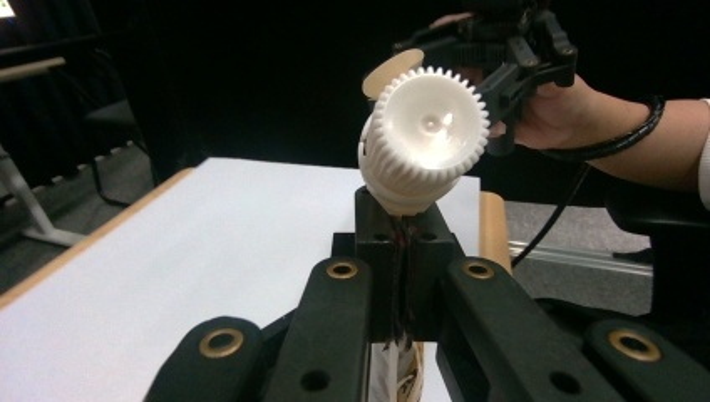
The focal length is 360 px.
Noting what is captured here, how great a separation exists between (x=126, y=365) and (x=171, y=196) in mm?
317

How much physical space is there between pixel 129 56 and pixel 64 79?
1072 millimetres

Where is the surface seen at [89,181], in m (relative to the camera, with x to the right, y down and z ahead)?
(-1.505, -0.114, 2.045)

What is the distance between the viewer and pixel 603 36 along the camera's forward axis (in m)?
0.957

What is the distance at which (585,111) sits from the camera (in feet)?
0.954

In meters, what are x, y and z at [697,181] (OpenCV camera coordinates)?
(0.365, -0.021, 0.385)

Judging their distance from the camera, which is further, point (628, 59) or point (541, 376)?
point (628, 59)

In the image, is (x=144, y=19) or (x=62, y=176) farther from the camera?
(x=62, y=176)

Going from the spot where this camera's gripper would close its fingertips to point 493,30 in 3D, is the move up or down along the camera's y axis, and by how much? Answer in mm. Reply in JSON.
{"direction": "up", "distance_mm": 127}

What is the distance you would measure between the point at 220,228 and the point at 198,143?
3.794 feet

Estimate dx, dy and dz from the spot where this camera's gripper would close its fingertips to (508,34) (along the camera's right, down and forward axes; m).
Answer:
(0.095, -0.122, 0.134)

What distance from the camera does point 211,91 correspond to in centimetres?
138.8

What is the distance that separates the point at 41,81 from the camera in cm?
190.1

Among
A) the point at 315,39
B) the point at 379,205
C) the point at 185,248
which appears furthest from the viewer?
the point at 315,39

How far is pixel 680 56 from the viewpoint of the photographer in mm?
928

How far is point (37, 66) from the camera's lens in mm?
1091

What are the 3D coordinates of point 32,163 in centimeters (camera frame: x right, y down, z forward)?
(-172.1, -20.6, 192.6)

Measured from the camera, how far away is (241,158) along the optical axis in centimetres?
151.3

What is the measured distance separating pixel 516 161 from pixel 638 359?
1343mm

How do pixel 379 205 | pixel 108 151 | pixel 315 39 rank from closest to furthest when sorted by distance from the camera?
1. pixel 379 205
2. pixel 315 39
3. pixel 108 151

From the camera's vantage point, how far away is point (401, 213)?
9.1 cm

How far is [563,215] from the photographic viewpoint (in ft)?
4.919

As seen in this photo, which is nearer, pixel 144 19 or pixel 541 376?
pixel 541 376

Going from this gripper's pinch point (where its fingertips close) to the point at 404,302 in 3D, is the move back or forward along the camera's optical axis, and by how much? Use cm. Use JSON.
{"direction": "back", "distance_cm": 2.8}

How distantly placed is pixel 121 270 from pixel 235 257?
5.44 inches

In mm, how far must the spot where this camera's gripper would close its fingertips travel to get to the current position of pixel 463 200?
445

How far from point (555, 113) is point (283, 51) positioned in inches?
43.80
